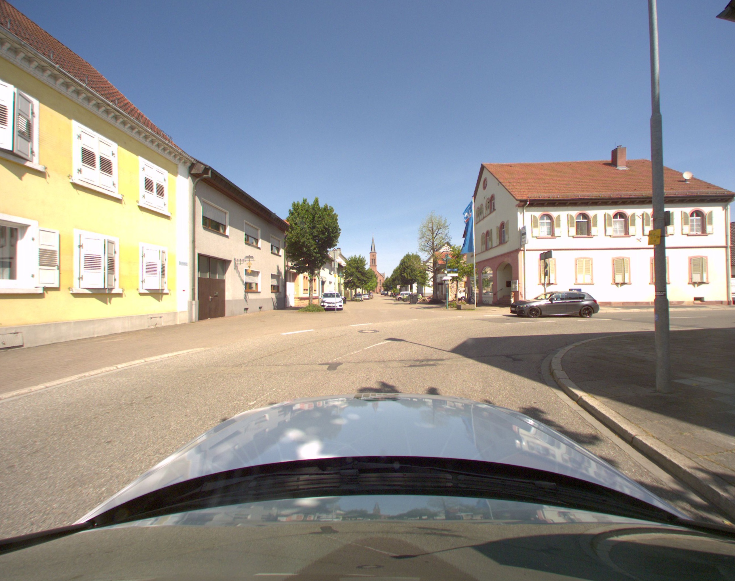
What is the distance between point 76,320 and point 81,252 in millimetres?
1967

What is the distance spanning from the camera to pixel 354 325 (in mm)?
11645

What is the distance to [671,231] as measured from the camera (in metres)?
21.4

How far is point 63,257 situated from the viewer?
7588mm

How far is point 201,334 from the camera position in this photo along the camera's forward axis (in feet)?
30.1

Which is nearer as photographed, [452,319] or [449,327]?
[449,327]

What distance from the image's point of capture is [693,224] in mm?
21509

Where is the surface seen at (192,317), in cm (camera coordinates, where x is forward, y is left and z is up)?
(1229, 806, -127)

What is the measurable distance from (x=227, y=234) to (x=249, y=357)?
11.4m

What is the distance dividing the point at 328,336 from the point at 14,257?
26.4ft

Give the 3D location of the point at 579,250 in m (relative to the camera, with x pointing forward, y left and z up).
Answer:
(21.65, -16.26, 2.95)

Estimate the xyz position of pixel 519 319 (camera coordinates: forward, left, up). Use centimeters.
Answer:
(1345, -717, -150)

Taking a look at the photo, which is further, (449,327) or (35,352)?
(449,327)

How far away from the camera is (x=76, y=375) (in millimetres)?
4820

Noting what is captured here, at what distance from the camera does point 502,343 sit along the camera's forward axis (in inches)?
298

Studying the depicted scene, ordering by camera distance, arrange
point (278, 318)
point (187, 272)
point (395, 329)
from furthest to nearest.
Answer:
point (278, 318)
point (187, 272)
point (395, 329)

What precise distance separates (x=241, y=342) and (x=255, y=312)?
36.3ft

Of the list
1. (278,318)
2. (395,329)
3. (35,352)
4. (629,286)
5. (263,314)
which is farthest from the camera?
(629,286)

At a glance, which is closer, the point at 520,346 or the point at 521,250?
the point at 520,346

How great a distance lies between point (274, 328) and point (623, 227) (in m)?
26.9

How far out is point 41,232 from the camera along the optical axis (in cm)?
707

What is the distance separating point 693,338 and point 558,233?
1671 cm

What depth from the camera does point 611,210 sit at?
850 inches
